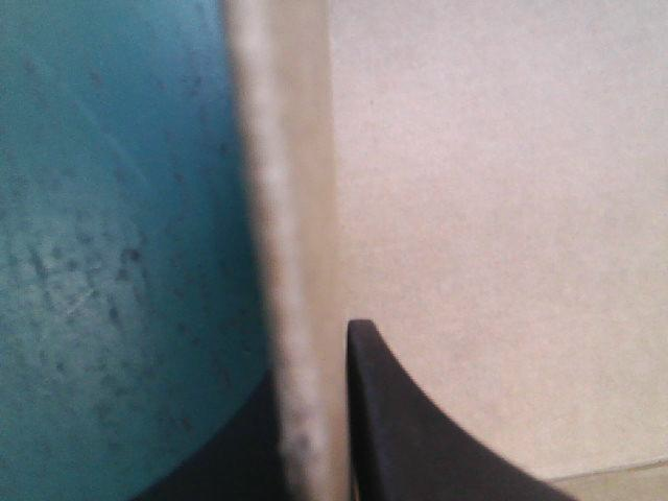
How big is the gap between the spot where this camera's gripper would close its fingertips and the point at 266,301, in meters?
0.039

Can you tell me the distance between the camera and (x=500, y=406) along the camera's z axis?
167 millimetres

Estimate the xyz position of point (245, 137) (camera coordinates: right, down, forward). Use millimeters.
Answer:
(-23, -24, 140)

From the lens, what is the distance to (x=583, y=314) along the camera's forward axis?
0.159m

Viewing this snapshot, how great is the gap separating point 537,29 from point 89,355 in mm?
158

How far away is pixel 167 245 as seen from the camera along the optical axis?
5.67 inches

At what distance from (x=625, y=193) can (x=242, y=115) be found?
0.370 feet

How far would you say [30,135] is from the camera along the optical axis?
137mm

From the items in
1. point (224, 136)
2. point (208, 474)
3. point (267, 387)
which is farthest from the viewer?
point (224, 136)

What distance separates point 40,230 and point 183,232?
3.9 centimetres

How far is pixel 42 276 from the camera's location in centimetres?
14.6

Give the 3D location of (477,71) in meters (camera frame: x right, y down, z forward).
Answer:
(0.040, -0.042, 0.143)

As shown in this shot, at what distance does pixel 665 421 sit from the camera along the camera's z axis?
0.175 meters

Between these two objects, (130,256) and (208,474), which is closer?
(208,474)

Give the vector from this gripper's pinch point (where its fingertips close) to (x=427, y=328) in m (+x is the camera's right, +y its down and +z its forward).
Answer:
(0.028, 0.000, 0.037)

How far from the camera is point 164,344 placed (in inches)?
5.95

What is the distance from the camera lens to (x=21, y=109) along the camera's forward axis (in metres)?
0.136

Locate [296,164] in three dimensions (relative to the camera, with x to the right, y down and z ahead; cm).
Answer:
(-0.9, -1.7, 14.2)

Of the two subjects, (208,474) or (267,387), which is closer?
(208,474)

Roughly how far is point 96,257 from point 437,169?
9.8 centimetres

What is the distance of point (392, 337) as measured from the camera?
156mm

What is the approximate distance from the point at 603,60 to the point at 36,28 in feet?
0.503

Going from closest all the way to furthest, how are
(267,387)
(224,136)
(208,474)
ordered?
(208,474)
(267,387)
(224,136)

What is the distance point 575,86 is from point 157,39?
0.113m

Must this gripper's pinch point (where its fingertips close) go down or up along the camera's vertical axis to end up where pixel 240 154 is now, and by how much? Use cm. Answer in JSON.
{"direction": "up", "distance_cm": 5.1}

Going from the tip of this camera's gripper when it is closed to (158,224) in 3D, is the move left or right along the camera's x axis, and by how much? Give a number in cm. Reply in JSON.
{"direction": "left", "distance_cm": 4.9}

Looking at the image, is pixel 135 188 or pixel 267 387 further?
pixel 135 188
